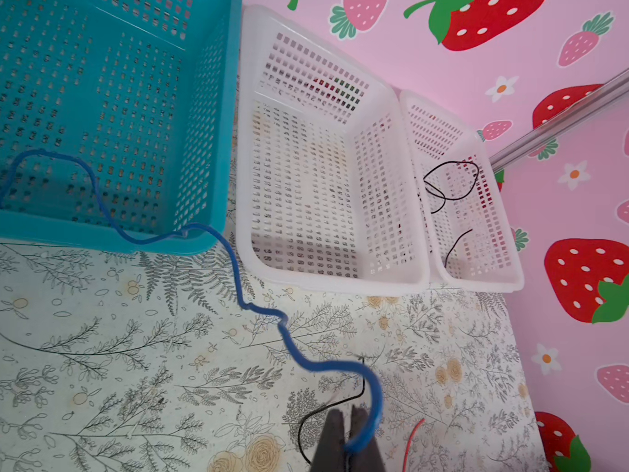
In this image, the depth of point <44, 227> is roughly 22.4 cm.
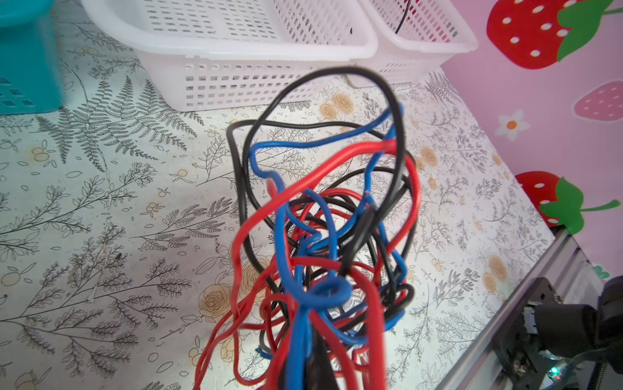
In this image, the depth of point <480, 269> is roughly 33.7 cm.
